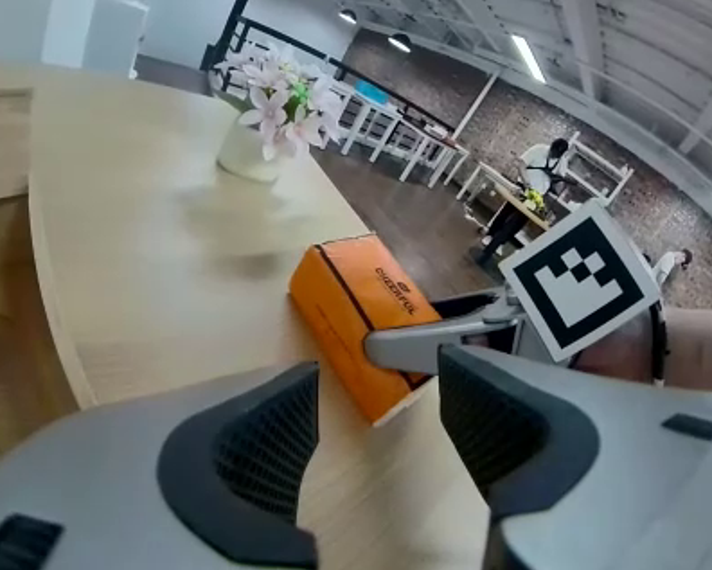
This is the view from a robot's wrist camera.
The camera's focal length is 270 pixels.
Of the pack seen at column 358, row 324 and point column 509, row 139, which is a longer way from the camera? point column 509, row 139
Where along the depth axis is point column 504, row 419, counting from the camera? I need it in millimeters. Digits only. 77
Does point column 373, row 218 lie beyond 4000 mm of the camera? no
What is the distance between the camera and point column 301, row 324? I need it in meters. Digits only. 0.266
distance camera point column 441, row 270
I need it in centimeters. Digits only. 216.2
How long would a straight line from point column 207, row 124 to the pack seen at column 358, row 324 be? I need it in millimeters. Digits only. 491
